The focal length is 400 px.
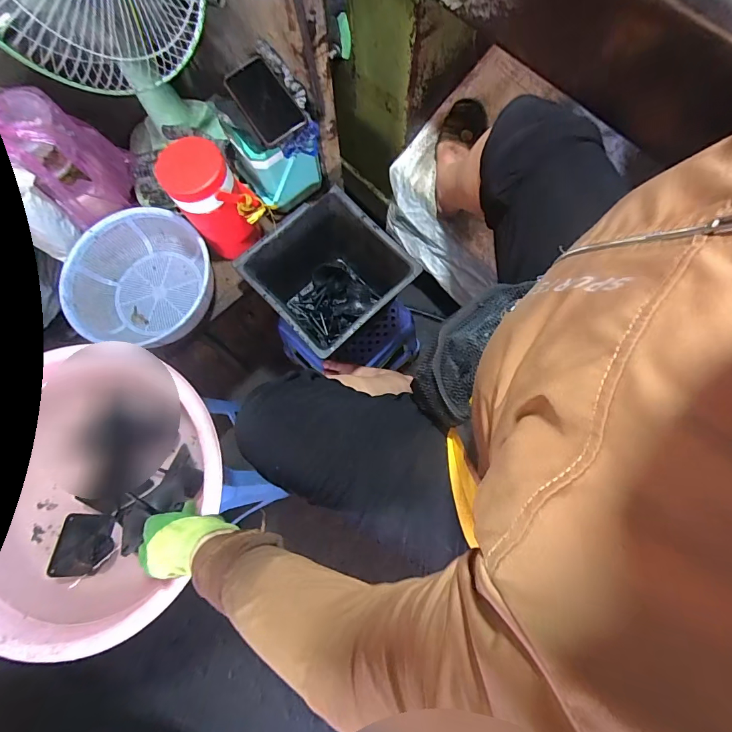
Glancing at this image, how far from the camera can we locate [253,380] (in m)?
1.193

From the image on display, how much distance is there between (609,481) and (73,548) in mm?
787

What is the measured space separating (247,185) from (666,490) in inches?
32.78

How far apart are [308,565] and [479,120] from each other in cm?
99.1

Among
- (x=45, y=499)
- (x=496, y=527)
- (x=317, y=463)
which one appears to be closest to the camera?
(x=496, y=527)

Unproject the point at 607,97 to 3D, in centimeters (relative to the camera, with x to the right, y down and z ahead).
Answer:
(29.8, -33.2, 49.4)

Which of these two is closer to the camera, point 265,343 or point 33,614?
point 33,614

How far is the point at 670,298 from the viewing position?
0.510 ft

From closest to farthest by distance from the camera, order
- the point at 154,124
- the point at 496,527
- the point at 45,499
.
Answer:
the point at 496,527, the point at 45,499, the point at 154,124

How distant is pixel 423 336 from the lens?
1.219 m

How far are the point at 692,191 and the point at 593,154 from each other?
0.303 metres

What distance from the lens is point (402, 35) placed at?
2.400 feet

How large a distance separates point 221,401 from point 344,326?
1.500 ft

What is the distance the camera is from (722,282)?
14.5 centimetres

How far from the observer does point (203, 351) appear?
1122 millimetres

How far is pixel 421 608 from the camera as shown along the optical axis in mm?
211

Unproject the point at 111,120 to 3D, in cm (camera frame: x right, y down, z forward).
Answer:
(-56.7, -54.6, 89.1)

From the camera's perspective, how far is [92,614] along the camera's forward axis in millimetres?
600

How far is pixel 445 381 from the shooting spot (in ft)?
1.358

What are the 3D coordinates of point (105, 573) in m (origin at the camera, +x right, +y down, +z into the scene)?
(-0.434, 0.346, 0.667)

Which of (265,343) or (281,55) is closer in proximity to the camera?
(281,55)

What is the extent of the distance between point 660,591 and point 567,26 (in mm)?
635

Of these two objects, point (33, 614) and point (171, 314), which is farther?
point (171, 314)
